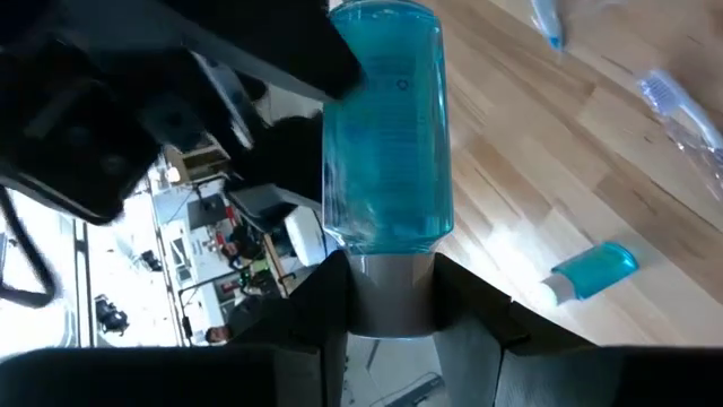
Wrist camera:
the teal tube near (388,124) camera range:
0.101 m
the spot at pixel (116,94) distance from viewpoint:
0.141 m
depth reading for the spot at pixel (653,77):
0.255 m
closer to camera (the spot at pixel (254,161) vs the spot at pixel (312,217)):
the spot at pixel (254,161)
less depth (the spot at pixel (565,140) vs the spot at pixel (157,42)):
the spot at pixel (157,42)
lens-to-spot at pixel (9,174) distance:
0.121 m
